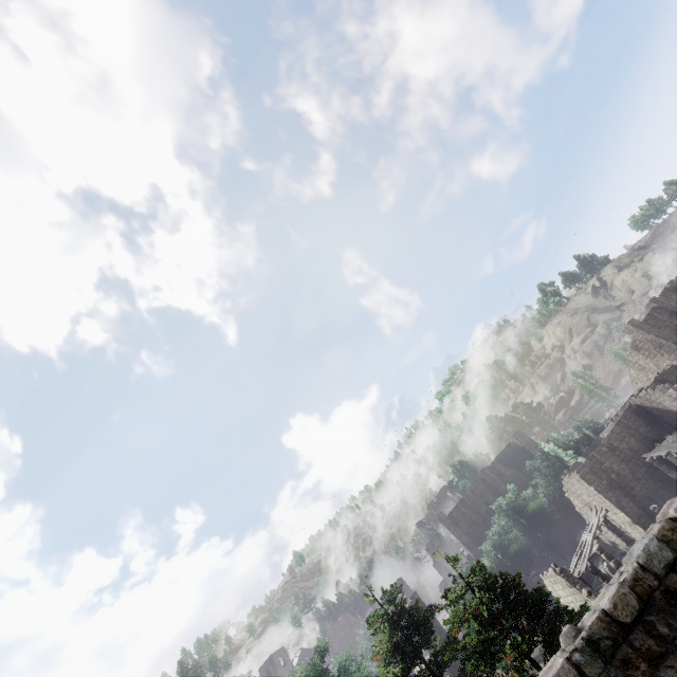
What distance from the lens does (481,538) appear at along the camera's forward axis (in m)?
47.8

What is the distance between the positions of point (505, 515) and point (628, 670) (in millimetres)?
40335

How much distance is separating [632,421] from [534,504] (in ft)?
49.4

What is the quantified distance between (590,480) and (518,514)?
48.8 ft

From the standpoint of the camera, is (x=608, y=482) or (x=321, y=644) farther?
(x=321, y=644)

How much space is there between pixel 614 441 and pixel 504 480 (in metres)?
22.6

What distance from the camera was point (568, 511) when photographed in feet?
154

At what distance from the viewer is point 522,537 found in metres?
39.0

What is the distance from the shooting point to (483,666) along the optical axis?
447 inches

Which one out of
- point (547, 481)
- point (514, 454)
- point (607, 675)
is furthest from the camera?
point (514, 454)

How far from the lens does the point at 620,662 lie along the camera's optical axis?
5805 mm

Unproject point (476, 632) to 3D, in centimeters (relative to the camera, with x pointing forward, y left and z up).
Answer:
(1133, -462, -982)

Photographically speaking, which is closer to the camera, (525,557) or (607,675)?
(607,675)

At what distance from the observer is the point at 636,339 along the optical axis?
39219 mm

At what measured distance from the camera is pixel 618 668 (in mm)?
5773

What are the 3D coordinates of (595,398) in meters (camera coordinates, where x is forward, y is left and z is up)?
(77.31, -58.59, -13.65)

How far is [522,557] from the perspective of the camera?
38062 mm

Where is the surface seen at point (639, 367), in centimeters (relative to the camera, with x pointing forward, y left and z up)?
(4088, -3634, -351)

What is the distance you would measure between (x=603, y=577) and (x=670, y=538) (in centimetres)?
2393

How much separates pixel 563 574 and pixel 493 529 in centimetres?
2350

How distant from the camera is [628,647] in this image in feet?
19.3

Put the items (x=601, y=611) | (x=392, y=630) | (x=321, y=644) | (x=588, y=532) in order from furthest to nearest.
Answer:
(x=321, y=644)
(x=588, y=532)
(x=392, y=630)
(x=601, y=611)

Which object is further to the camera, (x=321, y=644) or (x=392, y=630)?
(x=321, y=644)
